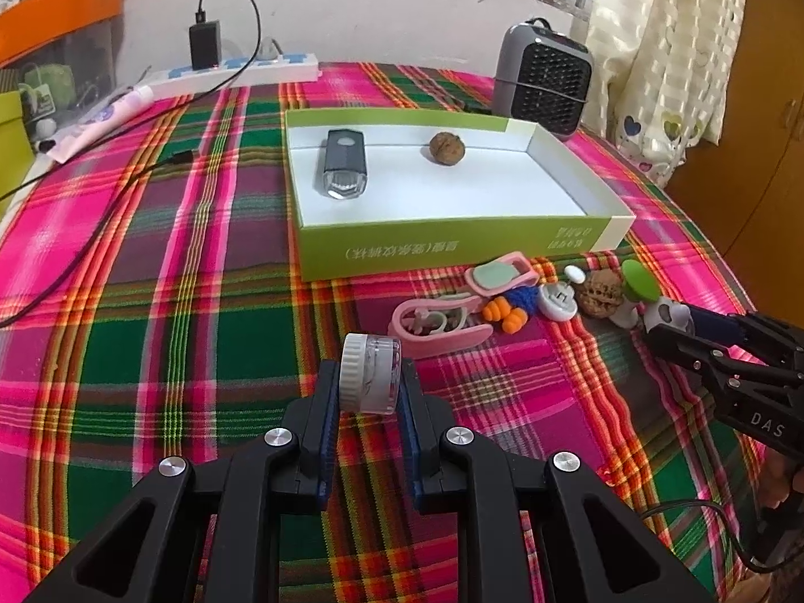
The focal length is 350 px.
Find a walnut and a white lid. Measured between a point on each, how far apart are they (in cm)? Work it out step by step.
Walnut: at (446, 149), depth ≈ 25.6 cm
White lid: at (355, 343), depth ≈ 10.9 cm
Offset in the image plane ≈ 14.0 cm
Depth offset = 25.6 - 10.9 = 14.7 cm
Total distance = sqrt(offset in the image plane^2 + depth offset^2) = sqrt(14.0^2 + 14.7^2) = 20.3 cm
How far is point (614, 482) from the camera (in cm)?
11.3
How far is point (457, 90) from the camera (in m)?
0.447
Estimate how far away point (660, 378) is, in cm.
15.2
